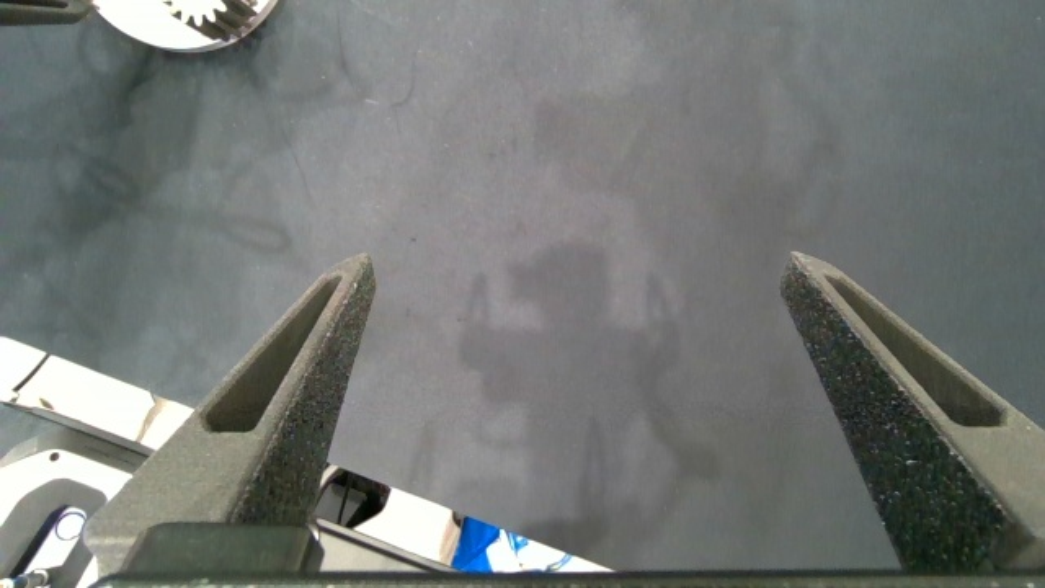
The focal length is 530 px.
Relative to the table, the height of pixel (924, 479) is 10 inches.
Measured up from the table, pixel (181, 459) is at 10 inches.
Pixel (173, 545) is 11 inches above the table.
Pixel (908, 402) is 10 inches above the table.
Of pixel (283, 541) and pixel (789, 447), pixel (283, 541) is higher.
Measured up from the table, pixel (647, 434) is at 0 inches.
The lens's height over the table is 13 inches.
